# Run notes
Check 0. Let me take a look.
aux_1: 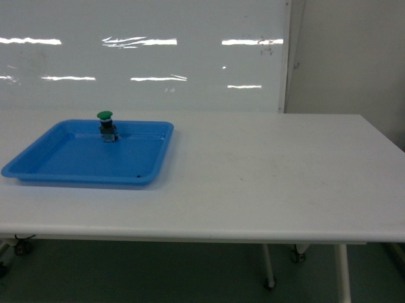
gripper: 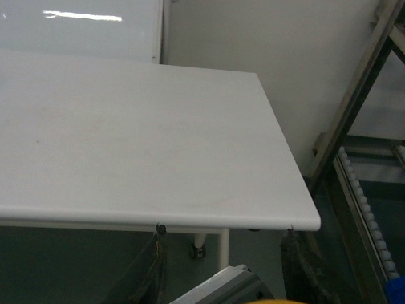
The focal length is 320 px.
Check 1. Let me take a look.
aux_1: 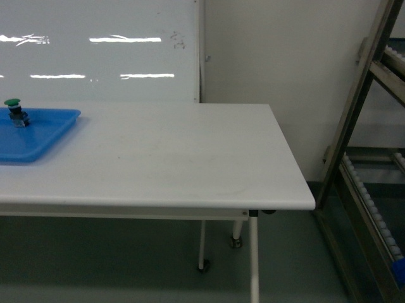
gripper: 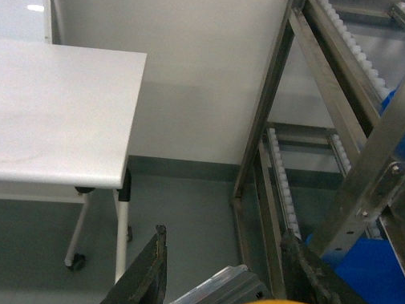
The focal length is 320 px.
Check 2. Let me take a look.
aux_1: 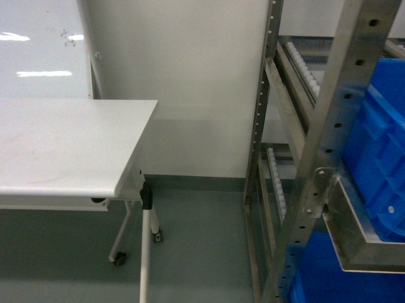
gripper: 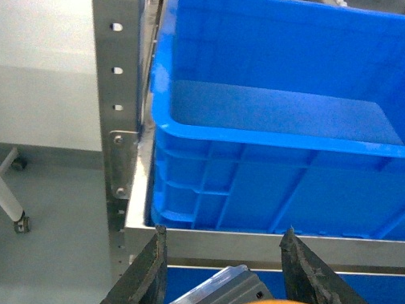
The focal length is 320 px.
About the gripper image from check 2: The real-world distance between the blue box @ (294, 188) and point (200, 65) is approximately 32 centimeters.
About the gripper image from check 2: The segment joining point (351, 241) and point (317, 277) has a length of 34 centimeters.
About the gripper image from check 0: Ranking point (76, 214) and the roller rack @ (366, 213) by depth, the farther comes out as the roller rack @ (366, 213).
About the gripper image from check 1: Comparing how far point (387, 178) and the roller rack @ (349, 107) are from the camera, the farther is the roller rack @ (349, 107).
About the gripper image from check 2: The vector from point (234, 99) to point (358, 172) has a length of 30 centimeters.
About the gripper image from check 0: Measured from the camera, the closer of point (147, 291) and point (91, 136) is point (147, 291).
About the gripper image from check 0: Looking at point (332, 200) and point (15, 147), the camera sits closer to point (15, 147).
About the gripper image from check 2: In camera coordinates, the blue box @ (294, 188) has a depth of 31 centimeters.
